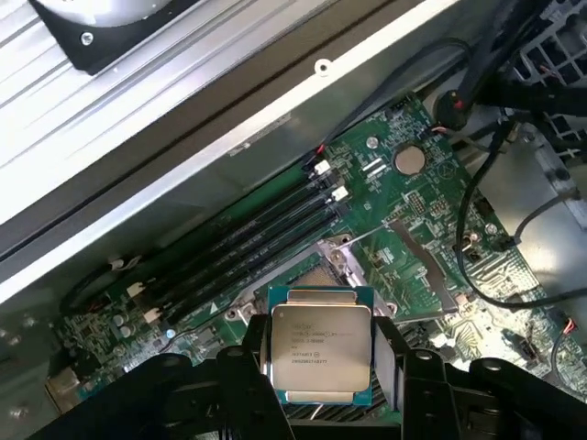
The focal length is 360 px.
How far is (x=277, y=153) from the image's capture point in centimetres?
20.3

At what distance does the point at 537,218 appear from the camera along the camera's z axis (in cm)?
26.4

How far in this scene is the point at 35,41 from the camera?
281mm

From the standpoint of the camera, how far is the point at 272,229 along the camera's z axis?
0.253 m

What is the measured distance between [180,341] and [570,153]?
0.985ft

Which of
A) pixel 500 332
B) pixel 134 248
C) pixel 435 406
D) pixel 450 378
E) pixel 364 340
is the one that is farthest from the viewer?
pixel 500 332

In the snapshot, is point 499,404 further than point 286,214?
No

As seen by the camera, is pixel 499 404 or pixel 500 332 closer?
pixel 499 404

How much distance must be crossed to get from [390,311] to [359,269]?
0.041 m

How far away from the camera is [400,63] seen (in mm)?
176

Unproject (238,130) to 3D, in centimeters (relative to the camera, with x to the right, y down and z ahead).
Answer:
(-1.5, -2.6, 10.2)

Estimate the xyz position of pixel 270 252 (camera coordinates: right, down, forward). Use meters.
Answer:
(-0.016, 0.020, 0.253)

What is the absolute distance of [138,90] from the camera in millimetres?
282

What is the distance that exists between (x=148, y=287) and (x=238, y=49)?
19.1 cm

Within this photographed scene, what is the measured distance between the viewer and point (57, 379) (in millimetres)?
232

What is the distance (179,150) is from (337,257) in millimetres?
163

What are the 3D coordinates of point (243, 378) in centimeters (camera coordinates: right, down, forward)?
(-1.2, 3.9, 9.0)

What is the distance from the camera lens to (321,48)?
10.1cm

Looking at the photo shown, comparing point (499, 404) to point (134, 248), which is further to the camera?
point (134, 248)

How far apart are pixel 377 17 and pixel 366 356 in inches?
4.45

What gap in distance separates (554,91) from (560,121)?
2.9 centimetres

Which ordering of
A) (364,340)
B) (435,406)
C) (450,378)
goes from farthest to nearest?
(364,340) > (450,378) > (435,406)

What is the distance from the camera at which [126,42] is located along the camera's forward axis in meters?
0.276
